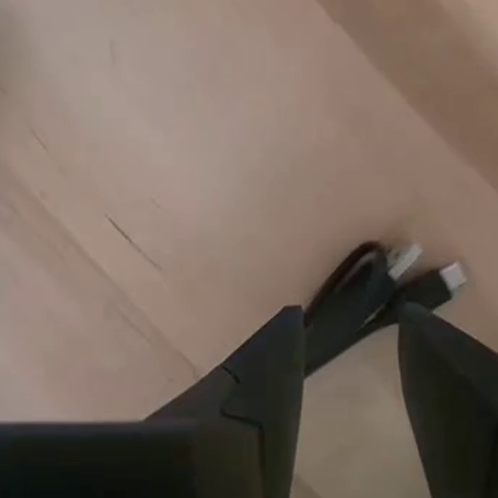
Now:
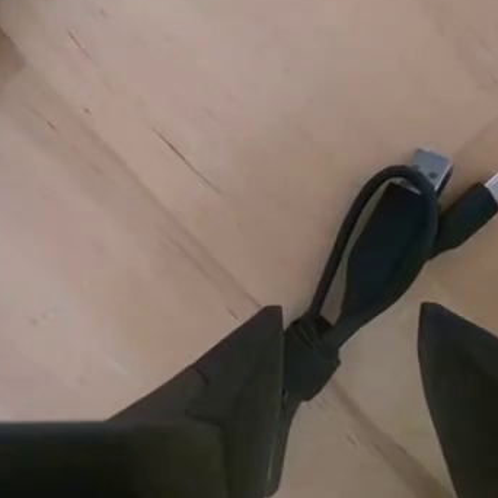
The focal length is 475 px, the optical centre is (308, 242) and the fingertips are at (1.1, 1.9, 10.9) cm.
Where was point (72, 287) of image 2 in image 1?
[25, 356]
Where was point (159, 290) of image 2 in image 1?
[109, 362]
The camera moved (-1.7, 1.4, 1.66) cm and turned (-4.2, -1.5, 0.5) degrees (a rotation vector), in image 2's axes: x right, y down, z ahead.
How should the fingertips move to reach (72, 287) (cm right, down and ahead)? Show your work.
In image 1: (25, 356)
Lens distortion: small
With the camera's turn undone = (25, 356) rotated by (4.2, 1.5, -0.5) degrees = (46, 321)
Shift in y = 321 - 287 = 34 px
Pixels from centre = 321 - 242 = 79 px
Depth = (focal length * move down - pixels from centre * move ahead) / shift = (475 * 1.4 - 79 * 1.66) / 34 = (665 - 131.14) / 34 = 533.86 / 34 = 15.7 cm
Right of the camera = (x - centre x) * depth / focal length = (72 - 308) * 15.7 / 475 = -7.8 cm
Down from the camera = (y - centre y) * depth / focal length = (287 - 242) * 15.7 / 475 = 1.5 cm
Offset = (right, down, depth) - fingertips = (-7.8, 1.5, 15.7) - (1.1, 1.9, 10.9) = (-8.9, -0.4, 4.8) cm
Between the fingers? no
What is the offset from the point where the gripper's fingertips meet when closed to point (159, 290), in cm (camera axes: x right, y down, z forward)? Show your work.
In image 1: (109, 362)
Lens distortion: small
With the camera's turn undone = (109, 362) rotated by (4.2, 1.5, -0.5) degrees = (127, 326)
Shift in y = 326 - 290 = 36 px
Pixels from centre = 326 - 242 = 84 px
Depth = (focal length * move down - pixels from centre * move ahead) / shift = (475 * 1.4 - 84 * 1.66) / 36 = (665 - 139.44) / 36 = 525.56 / 36 = 14.6 cm
Right of the camera = (x - centre x) * depth / focal length = (159 - 308) * 14.6 / 475 = -4.6 cm
Down from the camera = (y - centre y) * depth / focal length = (290 - 242) * 14.6 / 475 = 1.5 cm
Offset = (right, down, depth) - fingertips = (-4.6, 1.5, 14.6) - (1.1, 1.9, 10.9) = (-5.7, -0.4, 3.7) cm
Between the fingers? no
